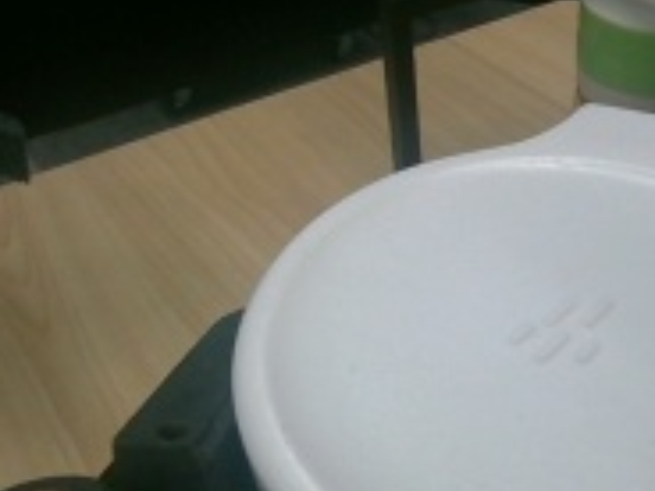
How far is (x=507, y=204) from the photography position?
0.090 meters

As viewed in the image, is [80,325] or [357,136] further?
[357,136]

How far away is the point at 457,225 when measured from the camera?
0.088m

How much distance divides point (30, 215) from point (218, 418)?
49.6cm

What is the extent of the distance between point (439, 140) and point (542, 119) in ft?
0.262

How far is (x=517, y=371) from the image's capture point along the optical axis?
0.071 meters

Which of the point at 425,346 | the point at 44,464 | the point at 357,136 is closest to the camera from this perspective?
the point at 425,346

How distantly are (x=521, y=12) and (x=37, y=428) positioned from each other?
0.552 meters

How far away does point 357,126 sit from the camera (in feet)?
1.912

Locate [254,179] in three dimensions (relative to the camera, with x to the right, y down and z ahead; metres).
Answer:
(-0.046, -0.043, 0.543)

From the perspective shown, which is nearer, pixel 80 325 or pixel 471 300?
pixel 471 300

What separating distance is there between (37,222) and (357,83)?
10.24 inches

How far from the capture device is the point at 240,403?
0.243 ft

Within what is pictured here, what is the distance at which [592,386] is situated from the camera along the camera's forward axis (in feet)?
0.225

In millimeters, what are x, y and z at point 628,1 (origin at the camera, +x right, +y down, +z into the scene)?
(107, -87, 268)

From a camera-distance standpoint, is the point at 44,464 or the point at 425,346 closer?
the point at 425,346

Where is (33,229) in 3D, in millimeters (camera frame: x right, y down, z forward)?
(-179, -9, 526)

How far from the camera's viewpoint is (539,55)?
0.647m

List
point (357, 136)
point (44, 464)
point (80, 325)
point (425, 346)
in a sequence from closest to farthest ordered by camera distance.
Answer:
point (425, 346)
point (44, 464)
point (80, 325)
point (357, 136)

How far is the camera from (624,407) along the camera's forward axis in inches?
2.62

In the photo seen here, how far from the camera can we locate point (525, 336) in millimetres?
75

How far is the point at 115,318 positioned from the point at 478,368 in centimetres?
39.6

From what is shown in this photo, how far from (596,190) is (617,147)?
0.015m
